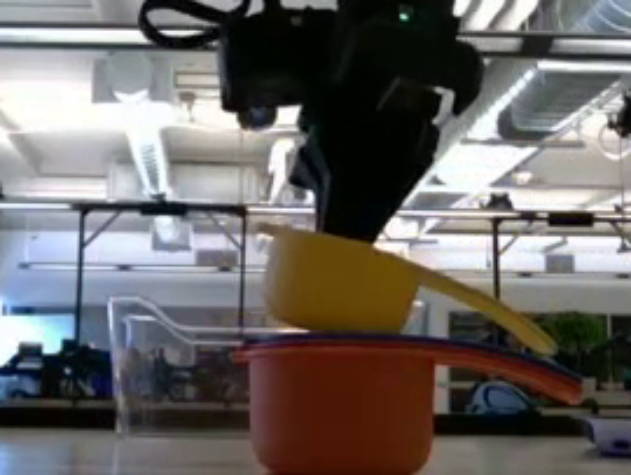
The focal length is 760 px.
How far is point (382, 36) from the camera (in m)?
0.301
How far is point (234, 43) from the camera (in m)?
0.363
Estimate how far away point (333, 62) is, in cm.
30.5
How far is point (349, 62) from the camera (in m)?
0.300
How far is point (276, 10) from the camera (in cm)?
35.4
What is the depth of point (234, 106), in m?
0.413
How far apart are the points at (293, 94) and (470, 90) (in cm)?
12.2
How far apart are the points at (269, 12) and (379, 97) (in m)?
0.065
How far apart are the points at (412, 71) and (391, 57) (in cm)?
1.0
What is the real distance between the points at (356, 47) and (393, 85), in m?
0.021
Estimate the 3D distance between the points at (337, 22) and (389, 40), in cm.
7.9
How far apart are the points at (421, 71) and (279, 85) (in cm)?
10.3
